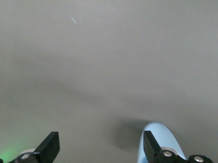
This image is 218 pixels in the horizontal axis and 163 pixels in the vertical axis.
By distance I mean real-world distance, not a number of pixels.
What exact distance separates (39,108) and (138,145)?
0.860 ft

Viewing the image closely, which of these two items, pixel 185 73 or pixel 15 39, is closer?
pixel 185 73

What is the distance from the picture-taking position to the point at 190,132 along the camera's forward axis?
302mm

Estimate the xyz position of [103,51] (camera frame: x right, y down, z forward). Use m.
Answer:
(-0.013, -0.062, 0.303)

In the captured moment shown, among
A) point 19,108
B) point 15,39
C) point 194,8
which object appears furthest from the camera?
point 19,108

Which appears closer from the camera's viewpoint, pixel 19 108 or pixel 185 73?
pixel 185 73

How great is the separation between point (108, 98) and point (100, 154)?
0.502ft

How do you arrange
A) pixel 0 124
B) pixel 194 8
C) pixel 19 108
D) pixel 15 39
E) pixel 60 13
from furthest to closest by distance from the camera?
pixel 0 124 → pixel 19 108 → pixel 15 39 → pixel 60 13 → pixel 194 8

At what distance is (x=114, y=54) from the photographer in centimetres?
29.9

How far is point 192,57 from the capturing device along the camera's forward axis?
0.271 metres

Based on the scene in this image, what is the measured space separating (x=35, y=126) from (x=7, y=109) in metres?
0.089

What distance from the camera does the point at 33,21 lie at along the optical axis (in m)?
0.318

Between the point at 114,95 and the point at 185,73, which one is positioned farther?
the point at 114,95

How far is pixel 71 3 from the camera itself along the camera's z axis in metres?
0.294

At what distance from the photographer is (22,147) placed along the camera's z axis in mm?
409

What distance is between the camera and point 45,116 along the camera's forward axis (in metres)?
0.367

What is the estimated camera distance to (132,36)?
0.934 feet

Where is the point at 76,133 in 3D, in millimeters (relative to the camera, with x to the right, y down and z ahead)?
(-82, 131, 360)

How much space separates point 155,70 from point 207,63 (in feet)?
0.310

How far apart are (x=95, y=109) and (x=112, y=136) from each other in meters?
0.077

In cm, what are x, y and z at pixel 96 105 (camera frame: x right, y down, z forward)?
(-2.8, 5.5, 33.2)

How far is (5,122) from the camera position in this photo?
40.0 centimetres

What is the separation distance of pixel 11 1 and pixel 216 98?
47.0 cm
